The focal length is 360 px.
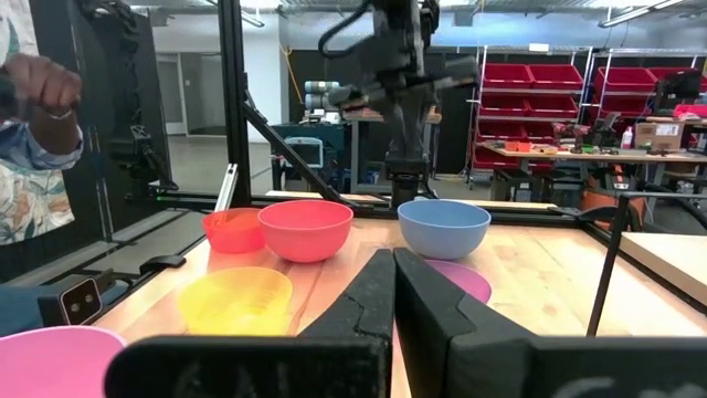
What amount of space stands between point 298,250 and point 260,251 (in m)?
0.109

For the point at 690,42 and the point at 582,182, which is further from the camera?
the point at 690,42

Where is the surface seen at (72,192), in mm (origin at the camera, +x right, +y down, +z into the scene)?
(-1811, -44, 2275)

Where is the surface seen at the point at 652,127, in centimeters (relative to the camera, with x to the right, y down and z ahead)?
(240.1, -58.0, 285.0)

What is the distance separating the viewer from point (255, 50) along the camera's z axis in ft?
13.790

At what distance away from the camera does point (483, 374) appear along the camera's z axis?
0.151 ft

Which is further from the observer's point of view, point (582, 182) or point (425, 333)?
point (582, 182)

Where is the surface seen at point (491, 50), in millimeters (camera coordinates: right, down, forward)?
(1488, -1623, 3866)

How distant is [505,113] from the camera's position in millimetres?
3528

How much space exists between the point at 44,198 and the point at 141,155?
198.1 centimetres

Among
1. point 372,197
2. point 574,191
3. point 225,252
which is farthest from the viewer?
point 574,191

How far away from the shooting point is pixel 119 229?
2683 millimetres

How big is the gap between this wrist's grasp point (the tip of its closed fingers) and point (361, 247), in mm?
506

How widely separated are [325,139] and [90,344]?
7.806 feet

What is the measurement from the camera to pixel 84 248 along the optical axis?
238.6 cm

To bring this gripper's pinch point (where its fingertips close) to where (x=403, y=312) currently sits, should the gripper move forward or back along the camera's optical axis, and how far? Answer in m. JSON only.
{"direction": "back", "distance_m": 0.023}

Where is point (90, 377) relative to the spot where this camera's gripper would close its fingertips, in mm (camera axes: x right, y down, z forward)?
(-210, 116, 159)

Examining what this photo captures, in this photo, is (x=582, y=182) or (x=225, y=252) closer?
(x=225, y=252)

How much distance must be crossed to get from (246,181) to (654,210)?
130.44 inches

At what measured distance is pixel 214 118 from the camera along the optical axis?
421.1cm

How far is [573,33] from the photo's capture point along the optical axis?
410.3cm

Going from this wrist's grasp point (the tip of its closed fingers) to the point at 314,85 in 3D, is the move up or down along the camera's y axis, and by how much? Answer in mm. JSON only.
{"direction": "up", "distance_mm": 826}

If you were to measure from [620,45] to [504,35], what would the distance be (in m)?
1.283

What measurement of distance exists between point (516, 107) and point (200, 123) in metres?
3.509

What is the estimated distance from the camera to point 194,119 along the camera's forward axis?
13.855ft

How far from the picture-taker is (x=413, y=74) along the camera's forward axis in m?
0.407

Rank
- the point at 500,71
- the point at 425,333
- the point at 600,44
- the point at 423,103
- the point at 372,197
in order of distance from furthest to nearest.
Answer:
the point at 600,44 > the point at 500,71 > the point at 372,197 > the point at 423,103 > the point at 425,333
